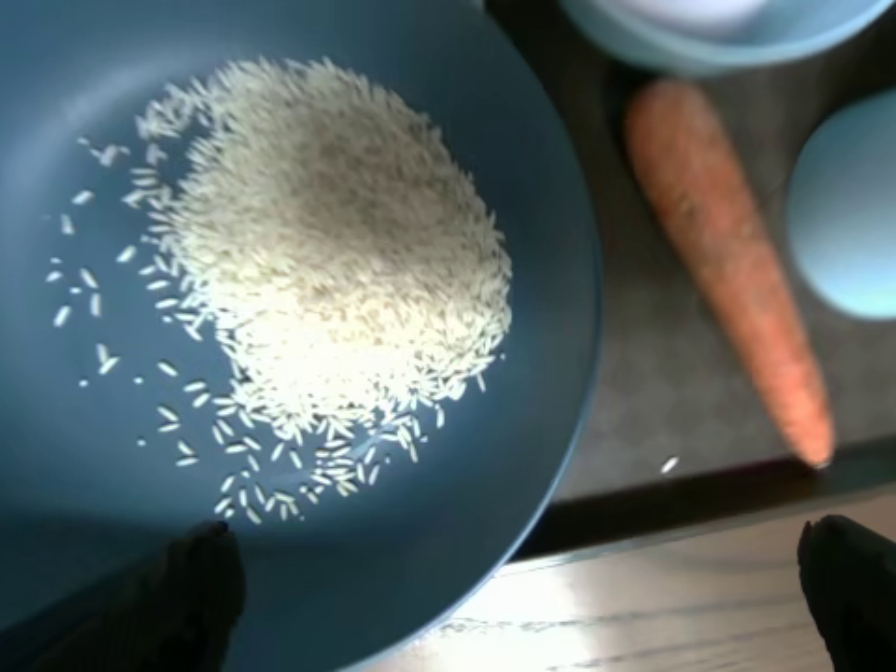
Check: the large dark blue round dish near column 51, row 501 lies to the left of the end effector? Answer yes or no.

Yes.

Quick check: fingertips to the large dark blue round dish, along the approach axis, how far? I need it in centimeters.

About 6.9 centimeters.

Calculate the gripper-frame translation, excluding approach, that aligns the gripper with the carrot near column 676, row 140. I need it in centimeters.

4.6 centimeters right and 4.7 centimeters up, roughly.

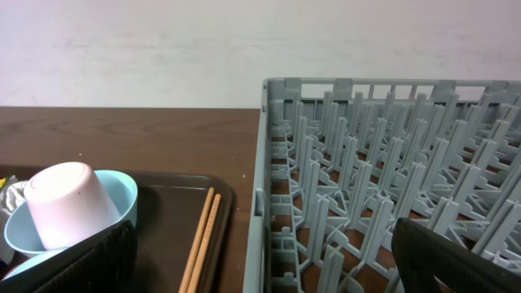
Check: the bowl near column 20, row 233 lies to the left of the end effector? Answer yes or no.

Yes.

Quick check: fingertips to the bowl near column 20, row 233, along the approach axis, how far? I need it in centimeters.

About 12.7 centimeters.

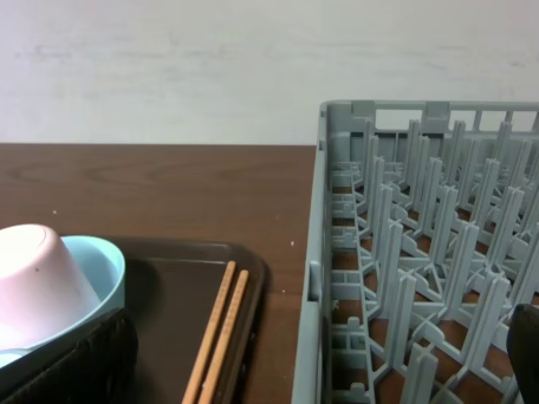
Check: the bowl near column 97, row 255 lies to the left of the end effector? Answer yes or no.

Yes.

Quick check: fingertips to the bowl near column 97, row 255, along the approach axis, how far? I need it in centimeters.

About 19.5 centimeters.

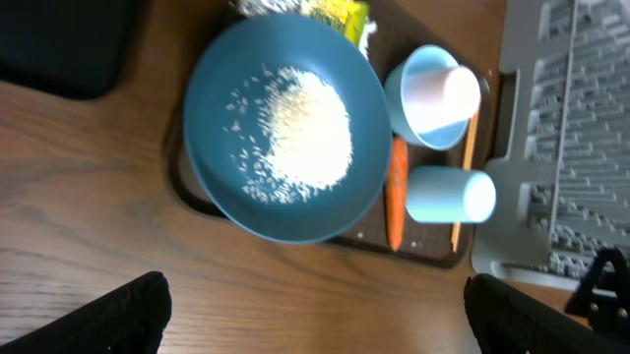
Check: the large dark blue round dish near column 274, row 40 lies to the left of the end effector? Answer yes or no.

Yes.

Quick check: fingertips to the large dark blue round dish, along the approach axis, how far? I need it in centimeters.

About 25.4 centimeters.

